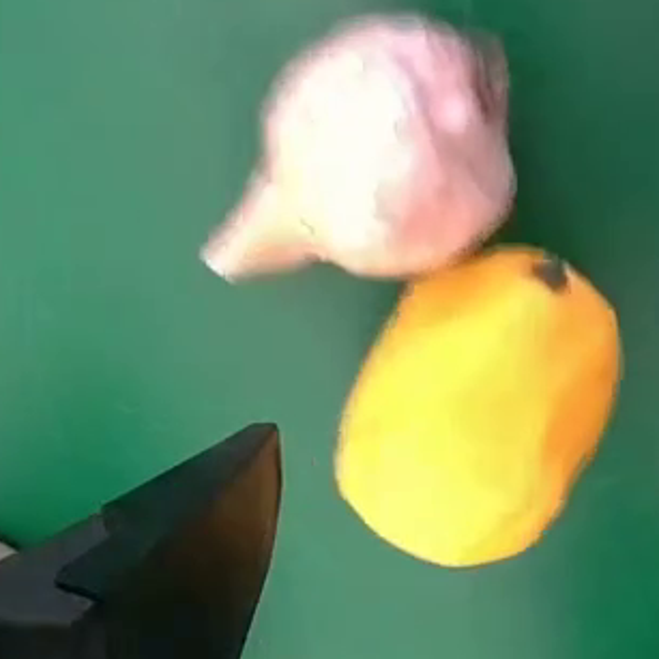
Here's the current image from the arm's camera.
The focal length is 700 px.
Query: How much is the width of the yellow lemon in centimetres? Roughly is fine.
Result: Roughly 4 cm
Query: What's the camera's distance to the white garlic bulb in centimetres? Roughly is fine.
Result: Roughly 11 cm
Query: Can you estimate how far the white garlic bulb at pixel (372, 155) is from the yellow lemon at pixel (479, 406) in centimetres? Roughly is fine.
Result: Roughly 4 cm
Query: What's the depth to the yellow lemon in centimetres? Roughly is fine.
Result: Roughly 12 cm
